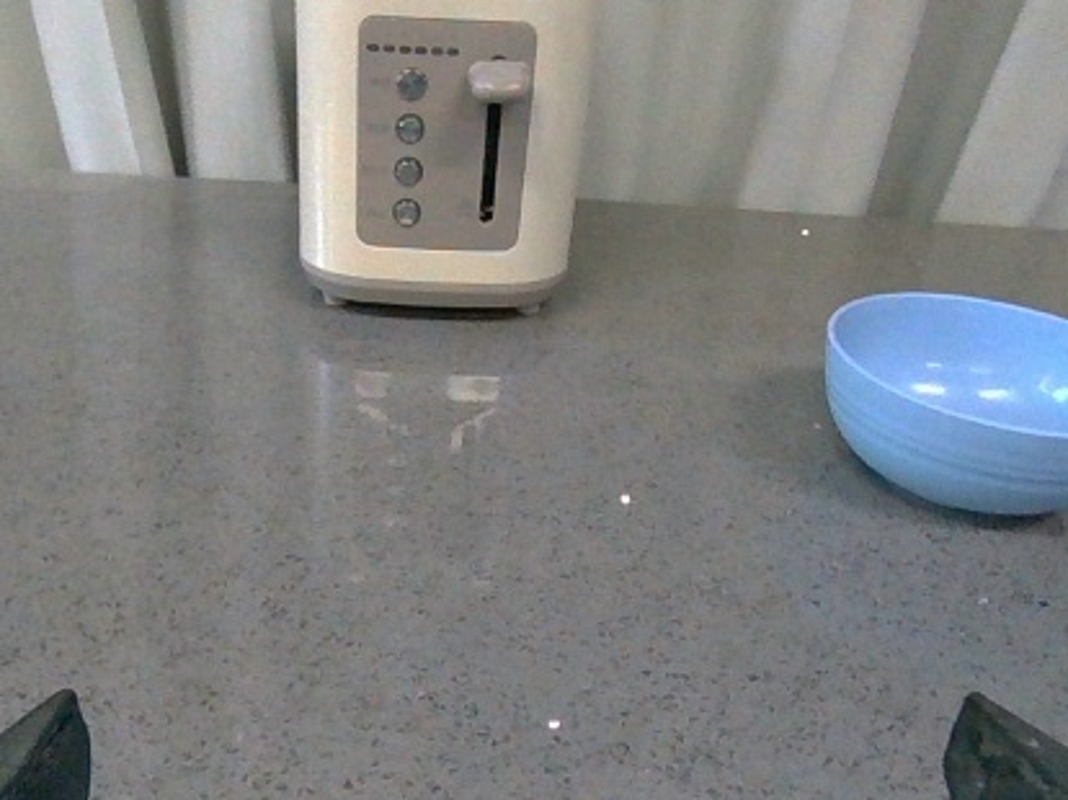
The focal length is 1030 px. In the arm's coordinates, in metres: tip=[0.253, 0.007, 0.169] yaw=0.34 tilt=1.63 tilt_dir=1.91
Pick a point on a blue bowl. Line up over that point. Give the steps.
Blue bowl: pixel (948, 427)
Spot straight below the gripper: below the picture
Offset right in the picture ≈ 0.189 m
Offset up in the picture ≈ 0.265 m
Picture right, in the arm's axes = (cos(yaw), sin(yaw)) = (cos(0.34), sin(0.34)) = (0.943, 0.333)
Picture up, in the arm's axes = (-sin(yaw), cos(yaw)) = (-0.333, 0.943)
Move = offset right × picture right + offset up × picture up = 0.189 × (0.943, 0.333) + 0.265 × (-0.333, 0.943) = (0.090, 0.313) m
Target = tip + move = (0.253, 0.007) + (0.090, 0.313) = (0.343, 0.320) m
Distance to move = √(0.090² + 0.313²) = 0.326 m
Lined up before the move (within 0.02 m)? 0.326 ≥ 0.02, so no
